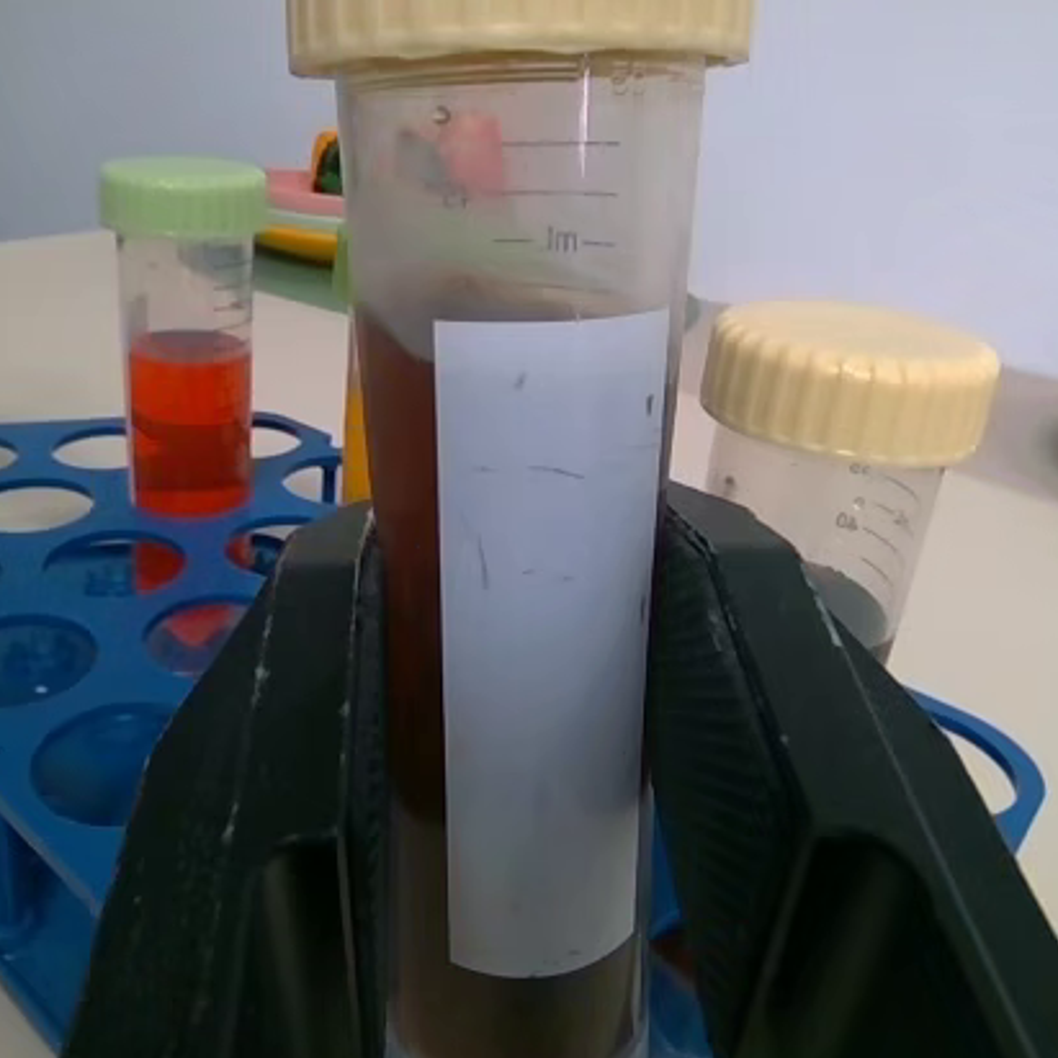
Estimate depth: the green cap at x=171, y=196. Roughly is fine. 20 centimetres.
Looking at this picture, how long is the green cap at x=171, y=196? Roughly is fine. 3 centimetres.
